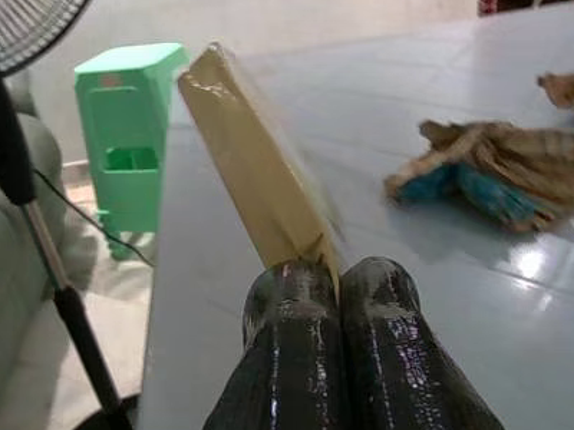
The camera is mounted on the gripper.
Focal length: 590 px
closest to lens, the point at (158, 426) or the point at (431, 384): point at (431, 384)
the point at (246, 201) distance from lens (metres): 0.124
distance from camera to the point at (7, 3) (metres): 0.637
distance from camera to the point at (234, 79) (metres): 0.141
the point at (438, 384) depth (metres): 0.065
